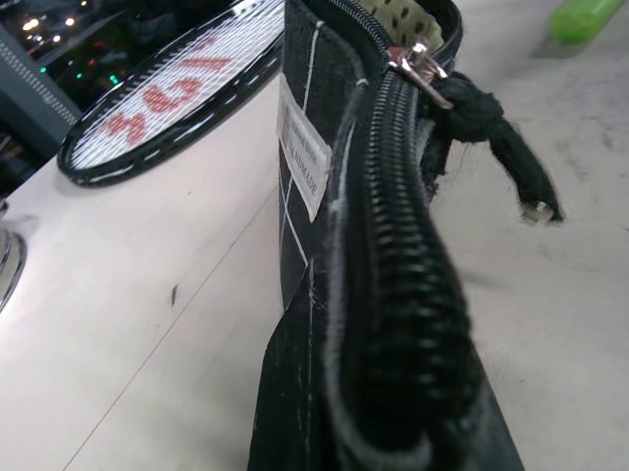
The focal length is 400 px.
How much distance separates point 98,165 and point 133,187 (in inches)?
1.90

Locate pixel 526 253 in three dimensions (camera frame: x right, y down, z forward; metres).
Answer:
(0.082, 0.007, 0.151)

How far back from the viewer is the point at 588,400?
110mm

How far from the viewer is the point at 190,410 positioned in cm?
16.7

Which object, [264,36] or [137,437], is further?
[264,36]

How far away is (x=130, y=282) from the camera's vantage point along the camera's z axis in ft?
0.819

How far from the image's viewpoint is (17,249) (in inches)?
12.59

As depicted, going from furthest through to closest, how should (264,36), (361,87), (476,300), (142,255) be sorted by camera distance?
(264,36)
(142,255)
(476,300)
(361,87)

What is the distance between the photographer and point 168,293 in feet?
0.742

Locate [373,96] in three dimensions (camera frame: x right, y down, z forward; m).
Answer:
(0.012, -0.028, 0.079)

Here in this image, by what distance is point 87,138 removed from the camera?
1.387 feet

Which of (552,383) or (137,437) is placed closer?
(552,383)

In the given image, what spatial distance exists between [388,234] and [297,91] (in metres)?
0.091

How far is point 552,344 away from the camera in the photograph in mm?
125

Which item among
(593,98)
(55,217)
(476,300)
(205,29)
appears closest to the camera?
(476,300)

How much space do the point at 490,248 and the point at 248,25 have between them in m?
0.424

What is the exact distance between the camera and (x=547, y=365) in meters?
0.121

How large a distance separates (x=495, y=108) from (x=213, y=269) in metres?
0.171

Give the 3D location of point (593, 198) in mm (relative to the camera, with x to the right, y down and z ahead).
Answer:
(111, -15, 155)

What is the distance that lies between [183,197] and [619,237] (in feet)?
0.846

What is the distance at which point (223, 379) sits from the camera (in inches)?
6.73

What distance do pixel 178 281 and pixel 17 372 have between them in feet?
0.379

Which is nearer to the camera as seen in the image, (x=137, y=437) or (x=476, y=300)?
(x=476, y=300)
